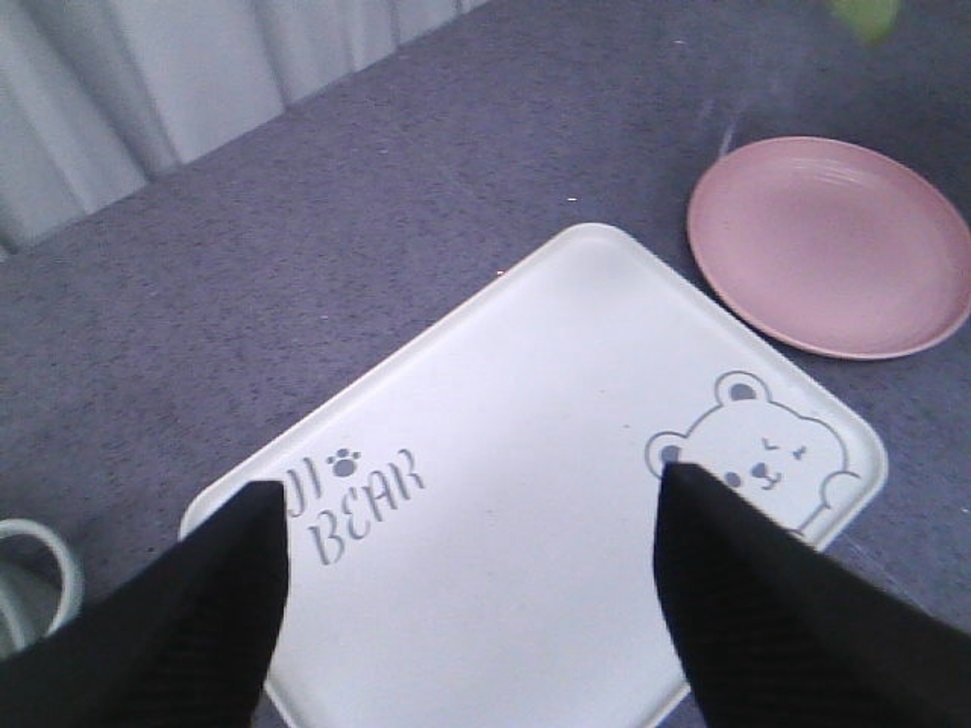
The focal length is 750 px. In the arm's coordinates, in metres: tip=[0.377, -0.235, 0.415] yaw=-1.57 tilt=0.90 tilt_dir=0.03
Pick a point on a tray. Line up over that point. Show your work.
Tray: at (516, 455)
Going straight down, the gripper lands at: (469, 698)
Offset right in the image ≈ 0.030 m
Offset up in the image ≈ 0.135 m
Image right, in the arm's axes = (cos(yaw), sin(yaw)) = (cos(-1.57), sin(-1.57)) = (0.001, -1.000)
Image up, in the arm's axes = (-sin(yaw), cos(yaw)) = (1.000, 0.001)
Move = offset right × image right + offset up × image up = 0.030 × (0.001, -1.000) + 0.135 × (1.000, 0.001) = (0.135, -0.030) m
New position = tip + move = (0.377, -0.235) + (0.135, -0.030) = (0.512, -0.265) m
Distance to move = √(0.135² + (-0.030)²) = 0.138 m
Already lined up (within 0.02 m)? 0.138 ≥ 0.02, so no
